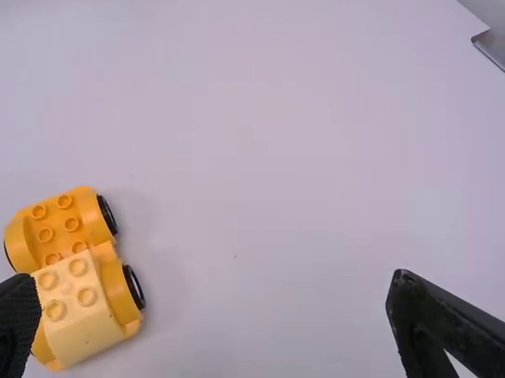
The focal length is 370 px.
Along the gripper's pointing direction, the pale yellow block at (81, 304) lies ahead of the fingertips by 5.6 cm.
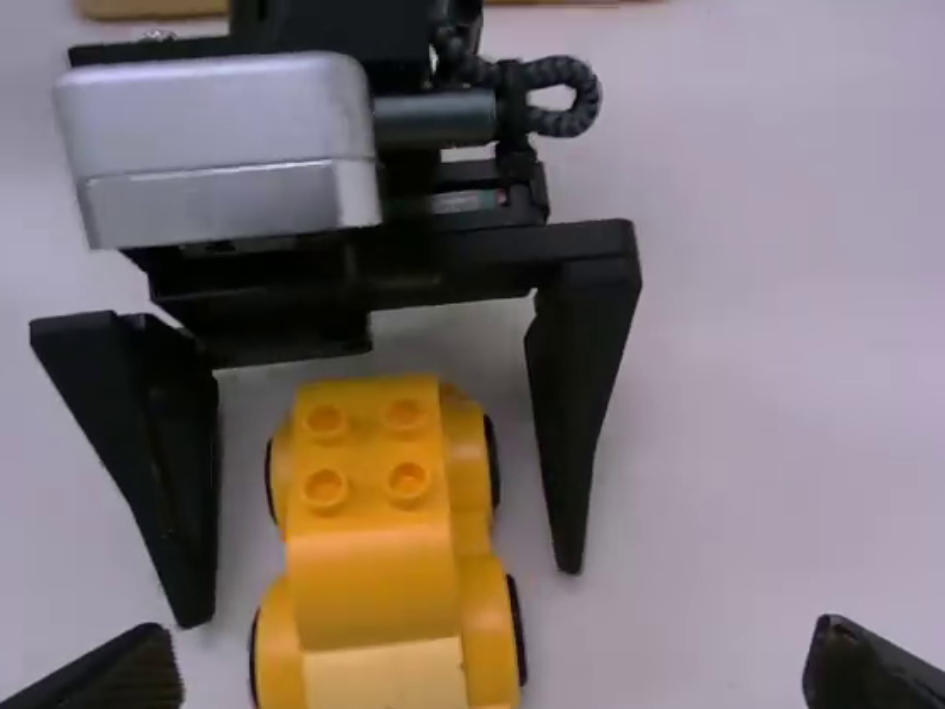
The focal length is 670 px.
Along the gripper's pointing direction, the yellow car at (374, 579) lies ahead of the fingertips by 3.3 cm.
